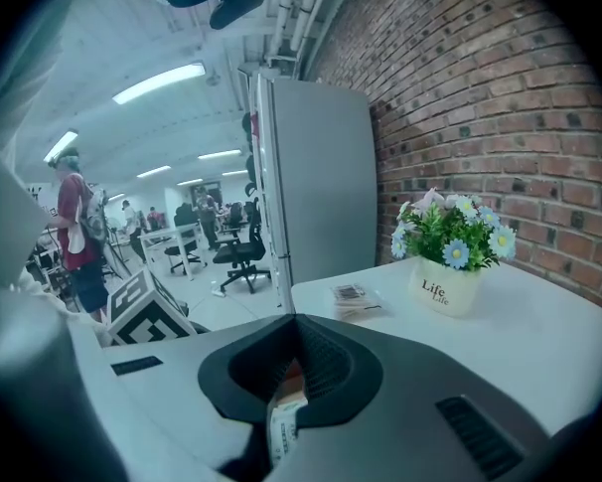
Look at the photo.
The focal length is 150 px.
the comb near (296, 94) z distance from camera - not in this picture
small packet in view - true
